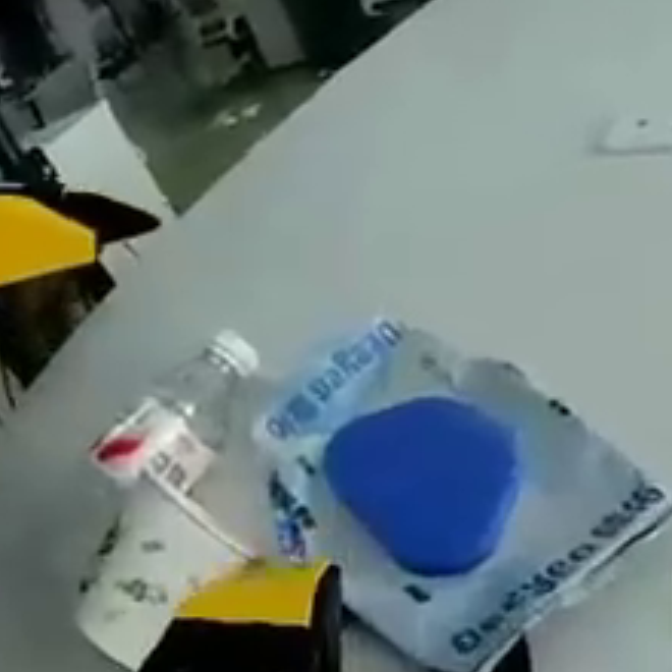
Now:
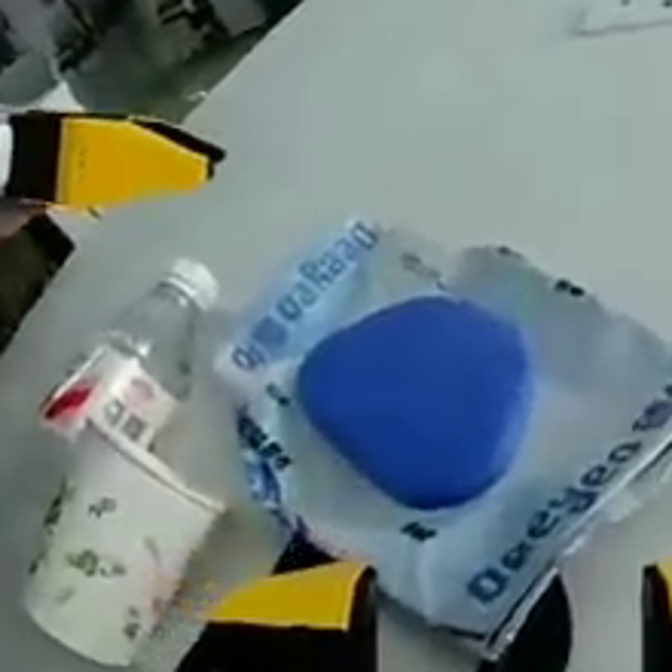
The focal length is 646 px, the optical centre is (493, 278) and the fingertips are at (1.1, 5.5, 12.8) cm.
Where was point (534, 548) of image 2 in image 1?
[504, 618]
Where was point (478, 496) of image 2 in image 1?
[467, 571]
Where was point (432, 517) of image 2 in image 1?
[428, 583]
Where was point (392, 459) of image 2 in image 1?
[399, 532]
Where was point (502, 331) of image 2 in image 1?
[499, 434]
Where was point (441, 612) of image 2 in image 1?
[428, 657]
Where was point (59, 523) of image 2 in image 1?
[112, 554]
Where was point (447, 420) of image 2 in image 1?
[447, 505]
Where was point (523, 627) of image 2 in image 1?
out of view
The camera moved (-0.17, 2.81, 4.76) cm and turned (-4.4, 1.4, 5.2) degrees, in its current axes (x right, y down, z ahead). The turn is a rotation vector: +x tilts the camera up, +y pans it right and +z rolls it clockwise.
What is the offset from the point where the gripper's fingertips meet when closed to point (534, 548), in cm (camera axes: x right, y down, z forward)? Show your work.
Match in image 1: (504, 618)
Lens distortion: too large to triangulate
Depth by eye ≈ 14.1 cm
Right of the camera ≈ 0.9 cm
Down from the camera ≈ 6.3 cm
From the fingertips = (right, down, depth) − fingertips = (0.9, 6.3, 14.1) − (1.1, 5.5, 12.8) = (-0.2, 0.8, 1.3) cm
Between the fingers? maybe
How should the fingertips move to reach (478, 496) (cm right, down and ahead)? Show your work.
Match in image 1: (467, 571)
Lens distortion: too large to triangulate
Depth by eye ≈ 17.7 cm
Right of the camera ≈ -0.5 cm
Down from the camera ≈ 6.2 cm
From the fingertips = (right, down, depth) − fingertips = (-0.5, 6.2, 17.7) − (1.1, 5.5, 12.8) = (-1.6, 0.7, 4.9) cm
Between the fingers? no
